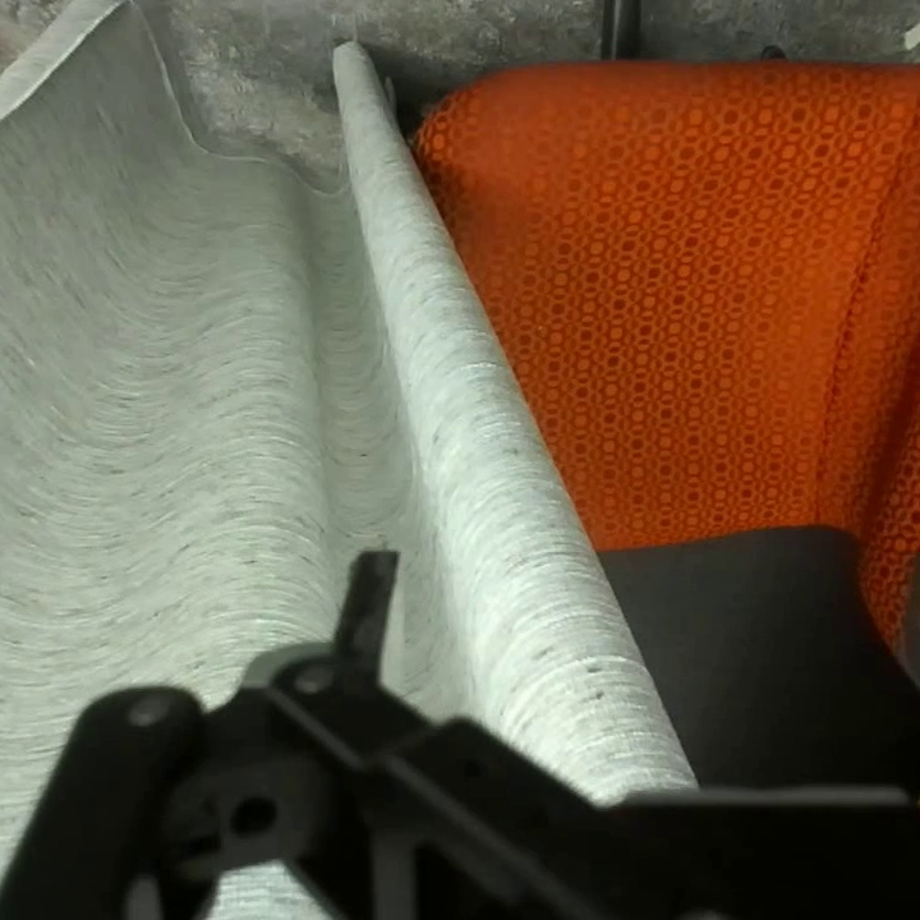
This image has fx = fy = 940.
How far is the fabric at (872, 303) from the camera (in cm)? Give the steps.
Real size: about 40.7 cm
Edge pixels: (828, 524), (919, 68)
Apparent size = sqrt((919 - 828)^2 + (524 - 68)^2) = 465 px
Depth = focal length * real size / apparent size = 940 * 40.7 / 465 = 82.3 cm
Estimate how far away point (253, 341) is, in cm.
59.1
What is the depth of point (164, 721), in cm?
10.5
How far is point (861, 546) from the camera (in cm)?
84.2
